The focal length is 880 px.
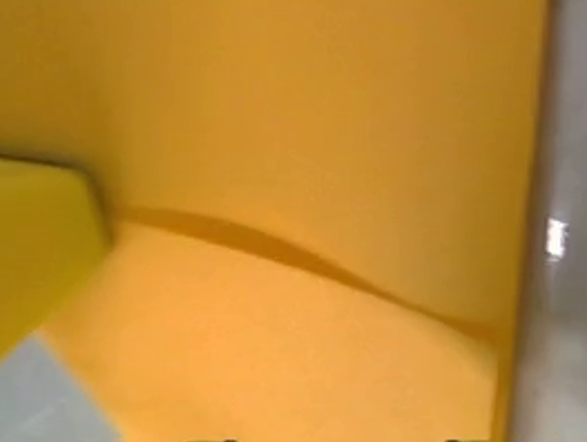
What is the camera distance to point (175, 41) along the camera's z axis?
125mm

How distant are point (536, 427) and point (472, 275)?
0.067 ft

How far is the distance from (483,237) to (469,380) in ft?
0.065

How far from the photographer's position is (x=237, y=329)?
0.134m

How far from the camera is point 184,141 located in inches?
5.05

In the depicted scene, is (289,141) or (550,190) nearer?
(550,190)

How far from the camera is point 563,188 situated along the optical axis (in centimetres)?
9.5

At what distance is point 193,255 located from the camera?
0.133m

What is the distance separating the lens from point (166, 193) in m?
0.132

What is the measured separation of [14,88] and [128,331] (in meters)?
0.043

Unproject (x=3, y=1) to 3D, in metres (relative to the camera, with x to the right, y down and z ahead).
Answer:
(-0.045, -0.034, 0.135)

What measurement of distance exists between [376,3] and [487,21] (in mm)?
16

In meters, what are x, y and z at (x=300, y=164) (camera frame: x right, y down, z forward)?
(0.001, -0.008, 0.119)

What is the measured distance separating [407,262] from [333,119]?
0.068ft

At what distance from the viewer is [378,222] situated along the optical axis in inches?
4.50

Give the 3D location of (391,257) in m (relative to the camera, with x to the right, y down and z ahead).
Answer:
(0.013, 0.005, 0.114)

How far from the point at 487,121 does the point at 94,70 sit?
6.3 centimetres

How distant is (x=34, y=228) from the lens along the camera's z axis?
12.2 centimetres

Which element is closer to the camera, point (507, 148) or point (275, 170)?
point (507, 148)

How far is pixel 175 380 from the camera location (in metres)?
0.146
